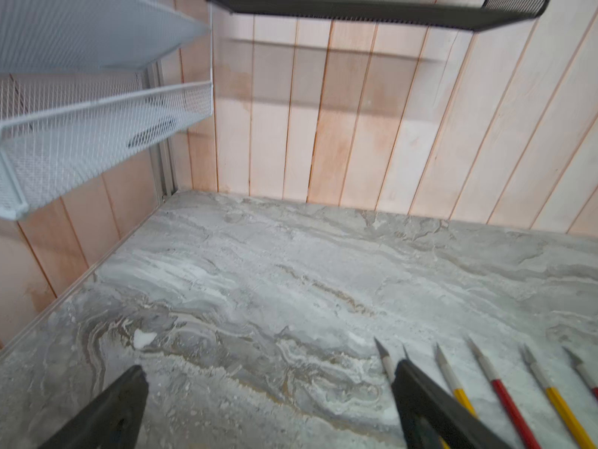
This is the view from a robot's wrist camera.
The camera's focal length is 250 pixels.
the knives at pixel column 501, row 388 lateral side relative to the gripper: Right
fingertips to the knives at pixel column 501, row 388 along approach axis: 2.7 in
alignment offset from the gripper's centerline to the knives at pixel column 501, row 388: Right: 7.6 in, then down: 4.7 in
